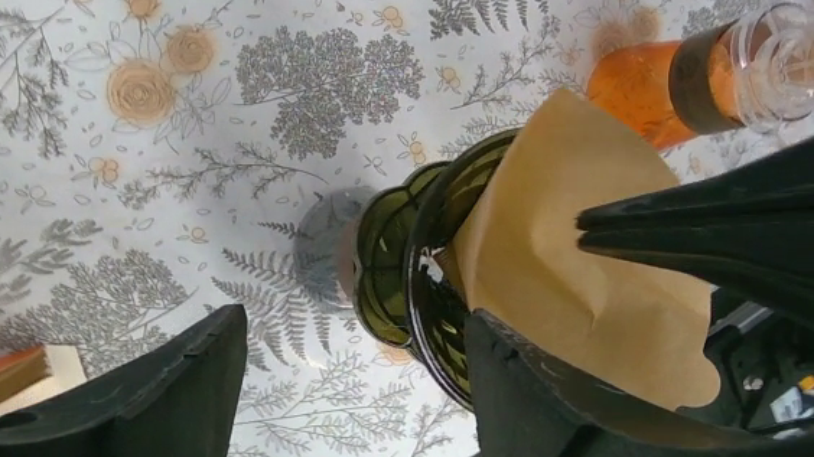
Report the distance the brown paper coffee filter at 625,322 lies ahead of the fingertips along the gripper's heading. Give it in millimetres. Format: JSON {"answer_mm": 17}
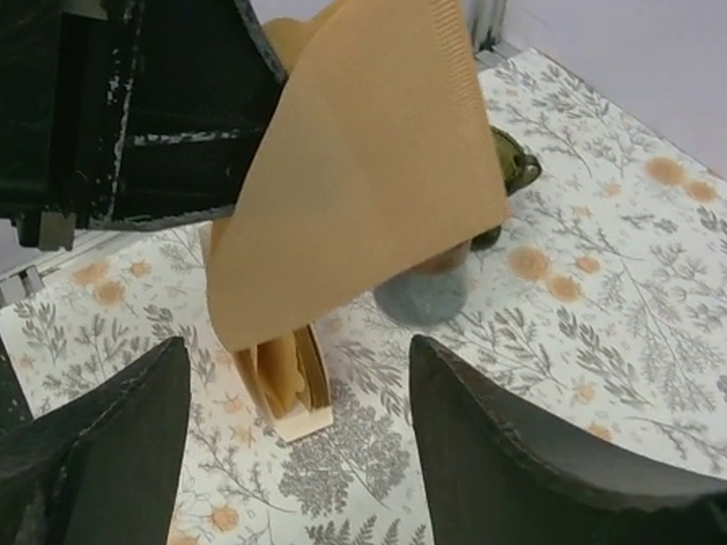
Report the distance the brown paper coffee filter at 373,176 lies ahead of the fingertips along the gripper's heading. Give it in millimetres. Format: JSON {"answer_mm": 64}
